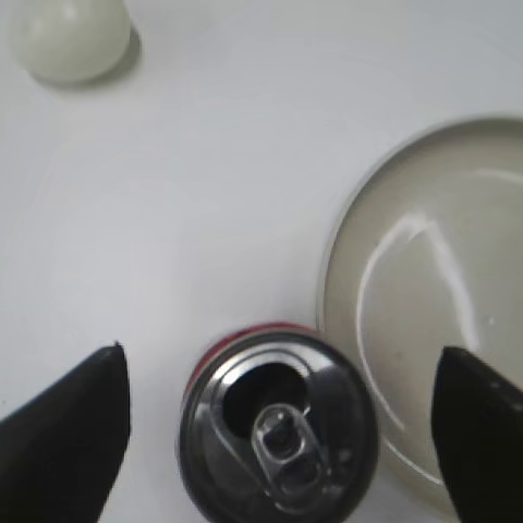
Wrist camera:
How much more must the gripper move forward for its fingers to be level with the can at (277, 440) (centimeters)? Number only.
2.6
